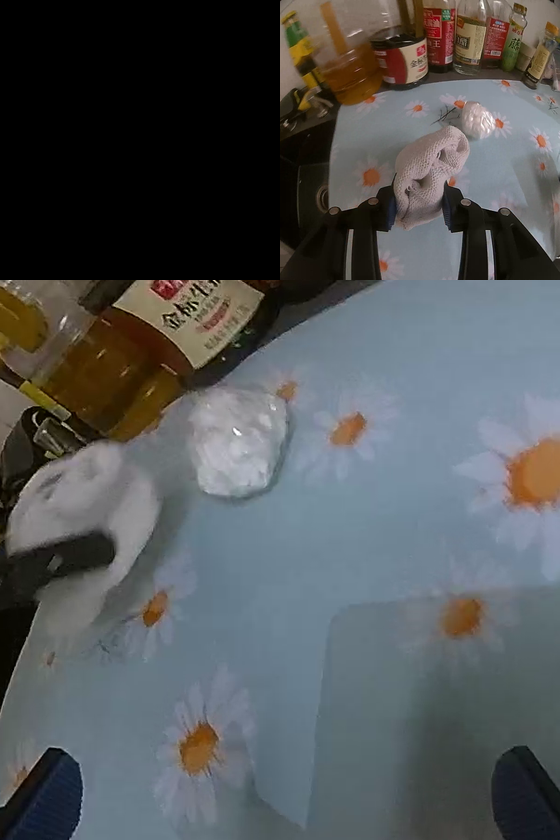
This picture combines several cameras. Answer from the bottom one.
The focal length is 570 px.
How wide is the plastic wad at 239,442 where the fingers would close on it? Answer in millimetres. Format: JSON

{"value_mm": 46}

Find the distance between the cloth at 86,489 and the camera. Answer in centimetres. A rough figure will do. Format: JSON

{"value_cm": 26}

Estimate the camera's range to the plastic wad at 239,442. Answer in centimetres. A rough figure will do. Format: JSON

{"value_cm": 24}

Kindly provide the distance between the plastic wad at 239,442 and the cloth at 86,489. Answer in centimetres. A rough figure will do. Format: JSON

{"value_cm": 8}

